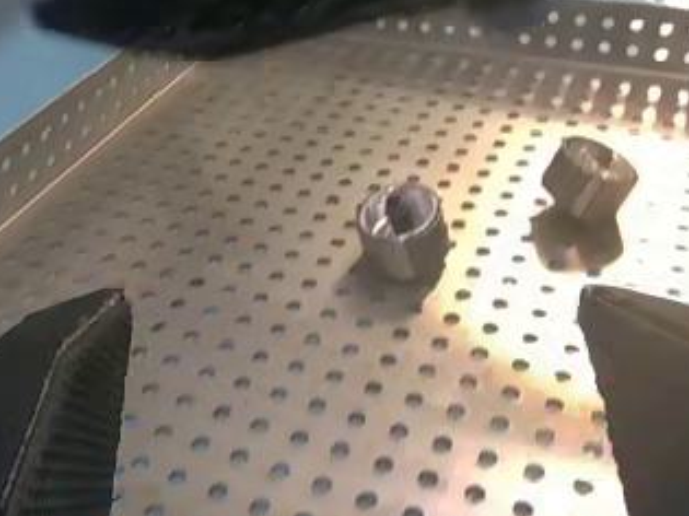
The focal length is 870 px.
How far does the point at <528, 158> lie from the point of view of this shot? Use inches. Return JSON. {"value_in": 16.4}
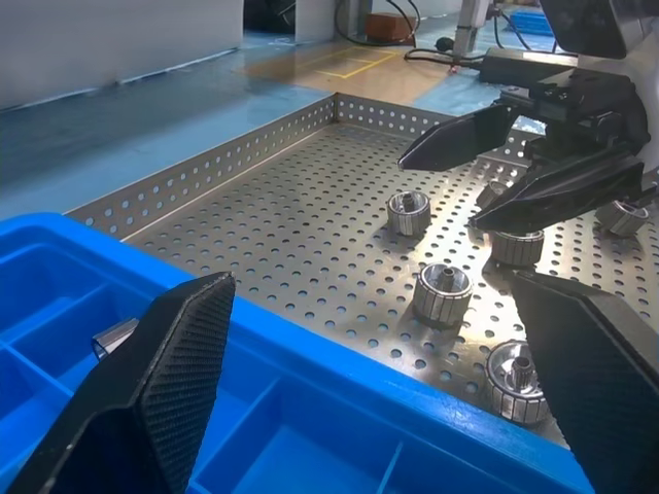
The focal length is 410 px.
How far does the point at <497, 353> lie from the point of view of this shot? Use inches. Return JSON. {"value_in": 8.6}
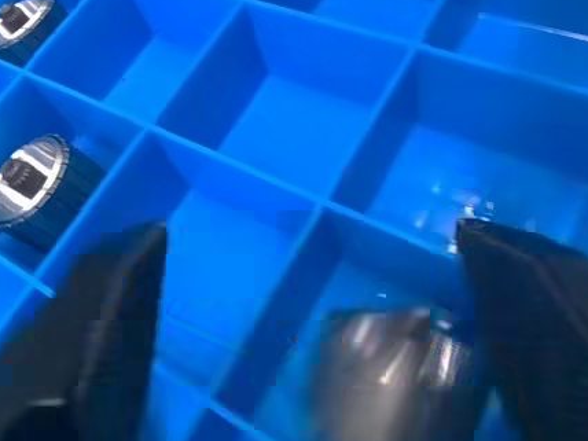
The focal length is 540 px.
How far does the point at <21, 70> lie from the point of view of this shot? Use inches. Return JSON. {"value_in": 6.5}
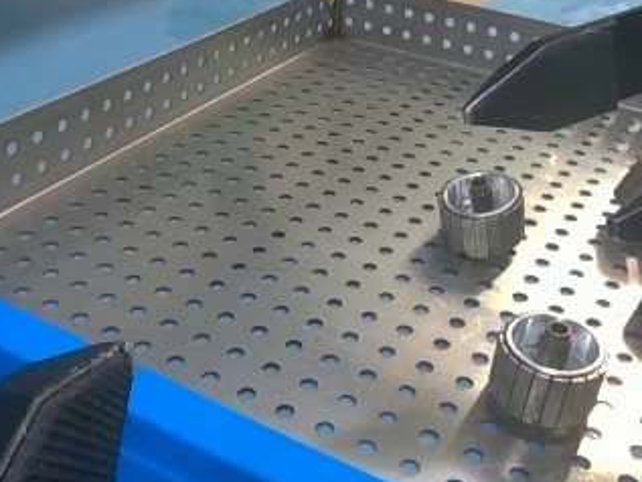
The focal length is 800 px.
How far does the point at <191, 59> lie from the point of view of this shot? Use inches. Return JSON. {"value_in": 17.1}
